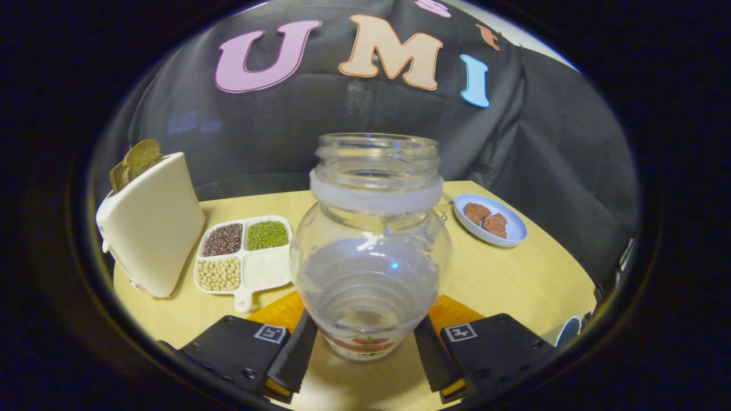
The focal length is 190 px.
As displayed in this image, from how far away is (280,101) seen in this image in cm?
35.4

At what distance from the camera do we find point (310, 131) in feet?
1.43

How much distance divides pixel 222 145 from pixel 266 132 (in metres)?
0.14

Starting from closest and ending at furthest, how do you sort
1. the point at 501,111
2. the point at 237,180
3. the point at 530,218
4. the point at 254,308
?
the point at 254,308 → the point at 237,180 → the point at 501,111 → the point at 530,218

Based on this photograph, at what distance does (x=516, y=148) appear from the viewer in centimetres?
71.7

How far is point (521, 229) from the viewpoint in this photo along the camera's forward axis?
0.33 meters

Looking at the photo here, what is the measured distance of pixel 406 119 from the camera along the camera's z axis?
0.50 m

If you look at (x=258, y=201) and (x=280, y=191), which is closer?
(x=258, y=201)

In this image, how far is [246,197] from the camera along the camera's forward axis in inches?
14.21

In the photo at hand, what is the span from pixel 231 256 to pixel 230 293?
2.68 inches

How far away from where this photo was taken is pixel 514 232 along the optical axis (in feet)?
1.08

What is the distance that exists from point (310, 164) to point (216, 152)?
0.29 meters

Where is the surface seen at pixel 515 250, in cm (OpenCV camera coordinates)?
(30.9, 9.1, 29.9)

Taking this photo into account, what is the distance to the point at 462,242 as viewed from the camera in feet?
1.03

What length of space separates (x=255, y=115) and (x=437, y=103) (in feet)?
1.82

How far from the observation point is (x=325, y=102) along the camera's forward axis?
39.7cm

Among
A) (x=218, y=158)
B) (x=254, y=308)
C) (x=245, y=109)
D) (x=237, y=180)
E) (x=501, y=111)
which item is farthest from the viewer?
(x=501, y=111)

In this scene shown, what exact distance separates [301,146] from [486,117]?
742mm

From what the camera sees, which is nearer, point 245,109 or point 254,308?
point 254,308

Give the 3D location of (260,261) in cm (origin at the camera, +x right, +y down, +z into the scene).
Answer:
(-14.0, 7.1, 20.5)

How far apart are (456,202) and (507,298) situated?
0.26 meters

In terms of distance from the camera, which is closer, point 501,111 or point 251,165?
point 251,165

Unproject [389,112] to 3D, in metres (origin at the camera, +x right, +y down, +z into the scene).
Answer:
(0.059, -0.337, 0.470)
